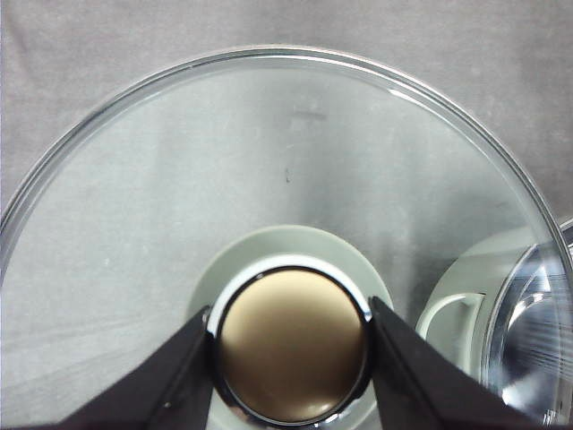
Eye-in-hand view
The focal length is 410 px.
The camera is 15.5 inches above the work surface.
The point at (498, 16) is 0.0 inches above the work surface.
